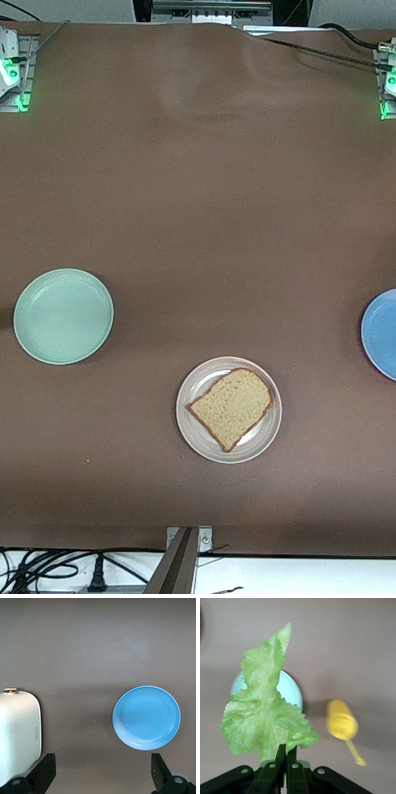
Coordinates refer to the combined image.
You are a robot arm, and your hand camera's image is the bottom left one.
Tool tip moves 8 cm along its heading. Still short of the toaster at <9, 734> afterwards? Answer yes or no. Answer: yes
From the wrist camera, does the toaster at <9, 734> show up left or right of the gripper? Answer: The answer is left.
